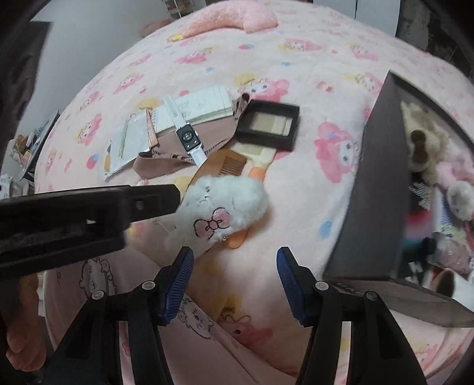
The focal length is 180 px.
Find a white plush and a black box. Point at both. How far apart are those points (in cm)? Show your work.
White plush: pixel (219, 206), depth ≈ 14.9 cm
Black box: pixel (366, 259), depth ≈ 9.0 cm
Difference in the image plane ≈ 10.1 cm
Depth difference = 14.9 - 9.0 = 5.9 cm
Distance = sqrt(difference in the image plane^2 + depth difference^2) = sqrt(10.1^2 + 5.9^2) = 11.7 cm
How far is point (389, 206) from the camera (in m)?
0.084
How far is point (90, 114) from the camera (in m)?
0.312
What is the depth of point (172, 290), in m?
0.075
